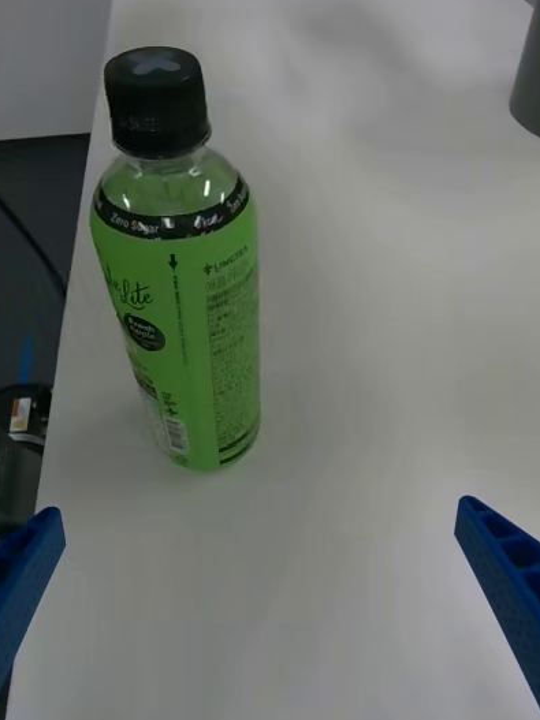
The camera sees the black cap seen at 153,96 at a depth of 156 millimetres.
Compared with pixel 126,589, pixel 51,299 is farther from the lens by 1200 millimetres.
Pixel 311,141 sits 530 millimetres from the camera.
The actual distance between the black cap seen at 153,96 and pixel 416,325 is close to 265 millimetres.
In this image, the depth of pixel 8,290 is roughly 1479 millimetres.
